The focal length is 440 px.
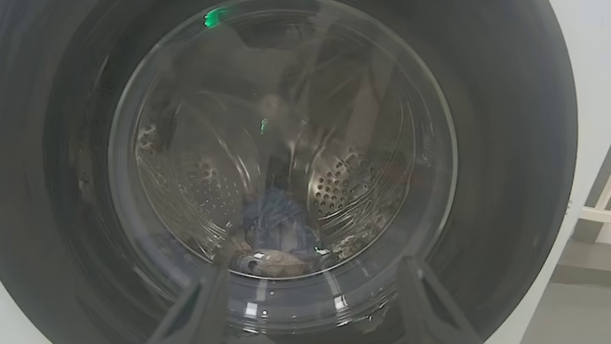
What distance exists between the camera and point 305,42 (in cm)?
35.4

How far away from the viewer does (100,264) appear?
14.07 inches

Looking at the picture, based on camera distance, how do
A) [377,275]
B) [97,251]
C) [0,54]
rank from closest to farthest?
1. [0,54]
2. [97,251]
3. [377,275]

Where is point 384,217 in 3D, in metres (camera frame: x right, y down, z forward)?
(0.079, 0.046, 0.424)

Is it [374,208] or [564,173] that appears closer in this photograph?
[564,173]

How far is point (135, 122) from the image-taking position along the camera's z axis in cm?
35.9

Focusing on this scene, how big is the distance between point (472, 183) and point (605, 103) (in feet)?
0.477

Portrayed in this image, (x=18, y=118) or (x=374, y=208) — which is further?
(x=374, y=208)

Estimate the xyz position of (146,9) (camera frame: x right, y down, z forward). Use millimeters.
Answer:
(-108, -110, 313)

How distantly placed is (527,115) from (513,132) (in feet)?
0.057

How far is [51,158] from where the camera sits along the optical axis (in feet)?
1.079

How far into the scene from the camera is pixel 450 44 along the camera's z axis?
332 mm

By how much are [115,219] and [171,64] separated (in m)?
0.138

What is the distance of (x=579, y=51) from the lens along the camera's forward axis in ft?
1.199

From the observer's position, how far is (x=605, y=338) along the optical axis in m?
1.088

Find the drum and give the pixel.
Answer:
(201, 187)

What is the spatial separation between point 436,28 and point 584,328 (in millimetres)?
1189

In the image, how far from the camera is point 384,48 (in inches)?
13.80
